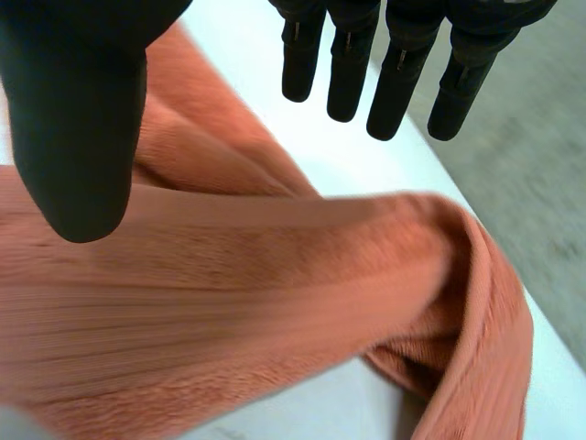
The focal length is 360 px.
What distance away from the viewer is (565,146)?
1.588 feet

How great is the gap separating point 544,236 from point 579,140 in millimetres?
135

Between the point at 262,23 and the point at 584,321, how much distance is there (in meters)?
0.570

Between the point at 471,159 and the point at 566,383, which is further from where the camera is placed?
the point at 471,159

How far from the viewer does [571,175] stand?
1.570 feet

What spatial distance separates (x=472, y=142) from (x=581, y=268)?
0.231 meters

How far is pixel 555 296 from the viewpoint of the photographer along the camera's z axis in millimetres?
492

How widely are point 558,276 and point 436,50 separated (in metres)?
0.400

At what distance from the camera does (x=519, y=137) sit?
0.522 m

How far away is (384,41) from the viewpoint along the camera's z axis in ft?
2.210

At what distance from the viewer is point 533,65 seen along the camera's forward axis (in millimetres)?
507

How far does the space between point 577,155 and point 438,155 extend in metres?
0.187

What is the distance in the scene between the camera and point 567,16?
1.567 ft

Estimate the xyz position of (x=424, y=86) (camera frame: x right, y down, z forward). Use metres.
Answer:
(0.233, -0.225, 0.621)

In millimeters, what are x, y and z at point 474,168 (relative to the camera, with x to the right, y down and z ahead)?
(291, -77, 566)

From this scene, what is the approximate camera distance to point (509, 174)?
53.1 centimetres

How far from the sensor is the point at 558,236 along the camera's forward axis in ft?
1.609

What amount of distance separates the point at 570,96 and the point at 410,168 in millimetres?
228

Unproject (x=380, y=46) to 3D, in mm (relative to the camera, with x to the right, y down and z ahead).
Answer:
(171, -322, 678)
